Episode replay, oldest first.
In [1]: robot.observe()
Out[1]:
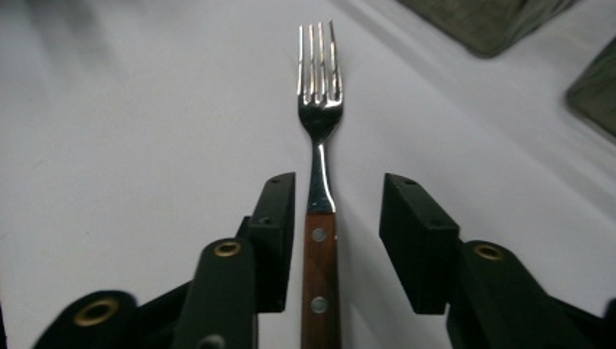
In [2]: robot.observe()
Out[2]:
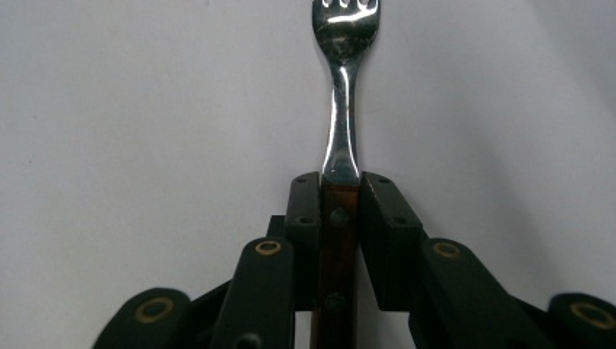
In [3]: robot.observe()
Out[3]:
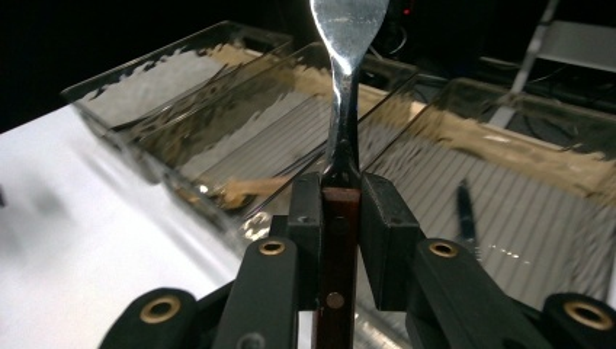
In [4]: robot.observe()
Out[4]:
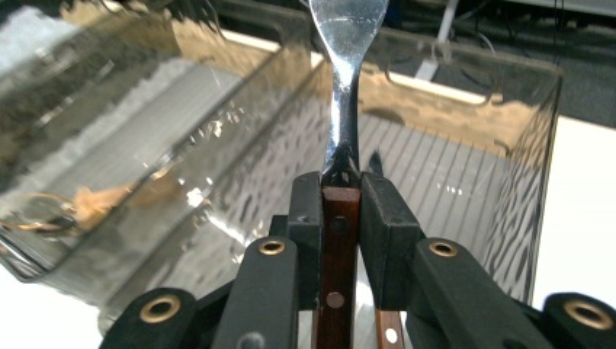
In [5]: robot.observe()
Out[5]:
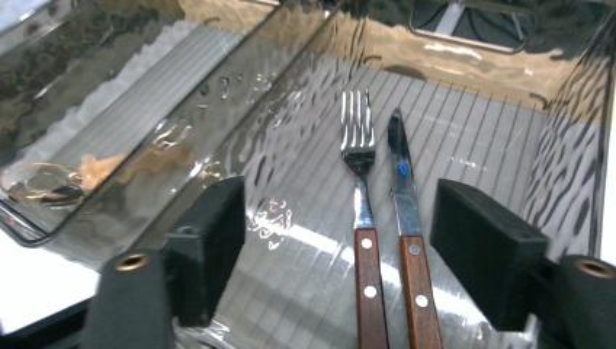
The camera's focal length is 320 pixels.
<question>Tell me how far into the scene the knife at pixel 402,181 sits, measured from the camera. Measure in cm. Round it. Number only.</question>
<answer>21</answer>
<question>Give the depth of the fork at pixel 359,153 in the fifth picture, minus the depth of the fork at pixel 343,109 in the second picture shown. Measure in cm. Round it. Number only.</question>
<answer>12</answer>
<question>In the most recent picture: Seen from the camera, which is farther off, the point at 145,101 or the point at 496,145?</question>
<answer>point at 145,101</answer>
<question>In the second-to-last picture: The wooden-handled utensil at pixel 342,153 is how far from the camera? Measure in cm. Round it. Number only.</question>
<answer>9</answer>
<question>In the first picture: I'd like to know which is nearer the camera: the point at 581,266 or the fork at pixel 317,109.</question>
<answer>point at 581,266</answer>
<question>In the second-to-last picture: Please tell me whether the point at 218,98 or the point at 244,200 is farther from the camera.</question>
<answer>point at 218,98</answer>
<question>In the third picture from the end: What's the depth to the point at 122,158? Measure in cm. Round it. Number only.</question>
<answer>38</answer>
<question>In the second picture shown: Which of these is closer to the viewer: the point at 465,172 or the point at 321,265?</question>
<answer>point at 321,265</answer>
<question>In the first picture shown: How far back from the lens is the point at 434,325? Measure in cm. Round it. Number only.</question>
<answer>12</answer>
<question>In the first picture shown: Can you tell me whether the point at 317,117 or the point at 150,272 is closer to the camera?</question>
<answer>point at 150,272</answer>
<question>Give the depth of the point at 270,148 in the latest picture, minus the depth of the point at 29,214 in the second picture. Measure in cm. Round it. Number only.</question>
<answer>8</answer>
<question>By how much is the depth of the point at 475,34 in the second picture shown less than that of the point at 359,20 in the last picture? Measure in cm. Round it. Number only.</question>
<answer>14</answer>
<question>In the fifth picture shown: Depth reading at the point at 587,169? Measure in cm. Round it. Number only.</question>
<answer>13</answer>
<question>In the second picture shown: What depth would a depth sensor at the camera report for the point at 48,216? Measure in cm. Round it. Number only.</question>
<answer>11</answer>
